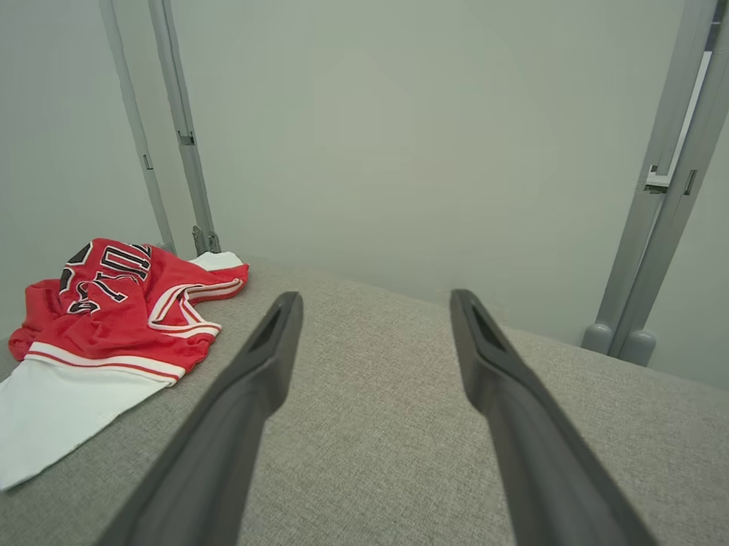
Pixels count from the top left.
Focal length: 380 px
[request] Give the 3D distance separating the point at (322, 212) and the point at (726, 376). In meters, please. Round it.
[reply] About 0.69 meters apart.
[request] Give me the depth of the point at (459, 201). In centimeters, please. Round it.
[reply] About 60 centimeters from the camera.
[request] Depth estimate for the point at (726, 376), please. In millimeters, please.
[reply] About 518 millimeters.
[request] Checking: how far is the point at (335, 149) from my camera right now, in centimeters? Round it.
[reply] It's about 66 centimeters away.
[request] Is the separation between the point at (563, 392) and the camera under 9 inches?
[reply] Nope
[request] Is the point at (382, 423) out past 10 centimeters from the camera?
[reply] Yep
